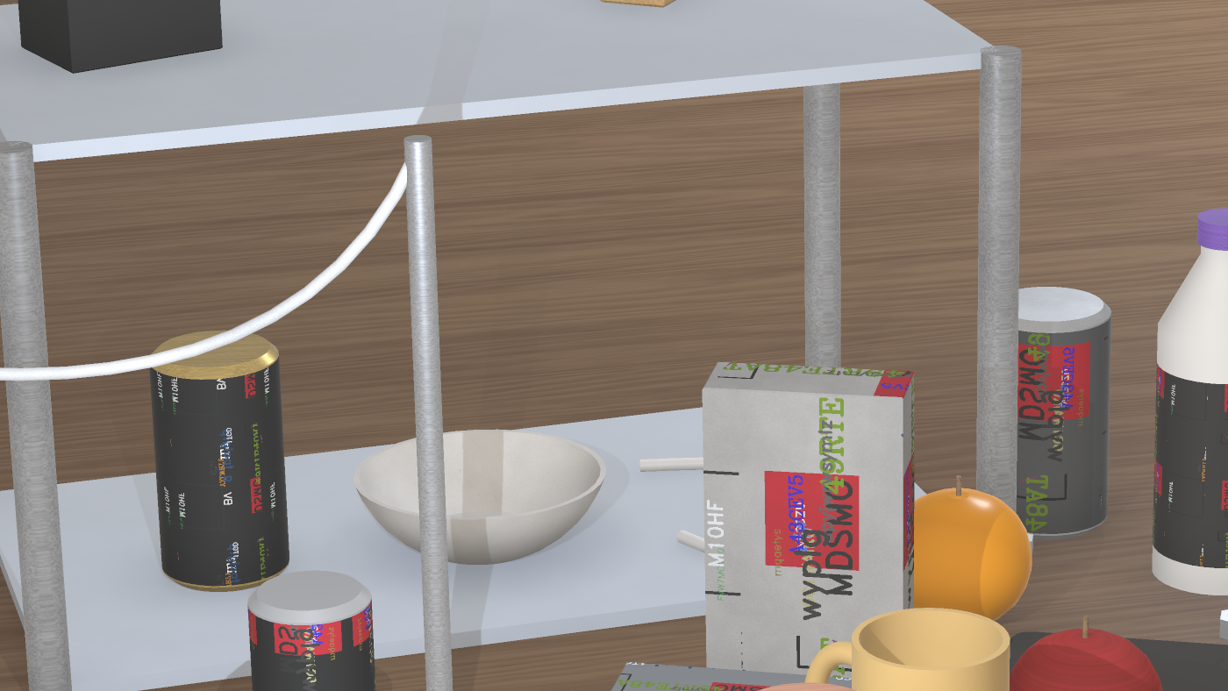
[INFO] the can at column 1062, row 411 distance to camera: 2.07 m
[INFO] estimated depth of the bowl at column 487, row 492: 2.12 m
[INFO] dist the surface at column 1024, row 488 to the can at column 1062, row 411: 0.05 m
